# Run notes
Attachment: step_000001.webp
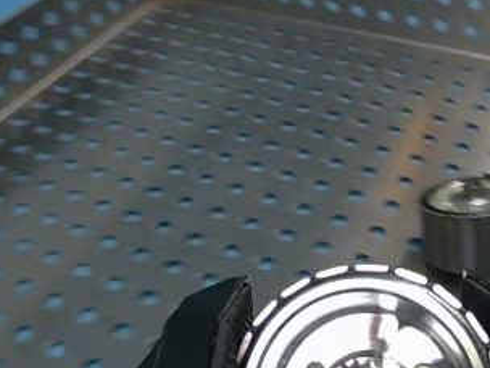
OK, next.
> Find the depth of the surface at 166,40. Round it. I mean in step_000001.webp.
around 38 centimetres
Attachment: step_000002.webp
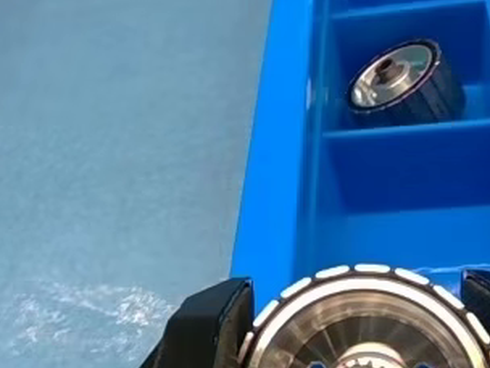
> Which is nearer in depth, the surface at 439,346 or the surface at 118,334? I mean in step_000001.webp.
the surface at 439,346
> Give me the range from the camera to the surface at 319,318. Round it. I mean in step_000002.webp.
around 9 centimetres
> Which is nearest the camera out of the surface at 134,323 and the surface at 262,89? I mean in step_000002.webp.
the surface at 262,89
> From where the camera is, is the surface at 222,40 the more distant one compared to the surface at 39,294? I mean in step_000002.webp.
yes
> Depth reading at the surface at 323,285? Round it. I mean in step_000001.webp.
around 9 centimetres
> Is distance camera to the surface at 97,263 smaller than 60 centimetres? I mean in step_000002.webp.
yes
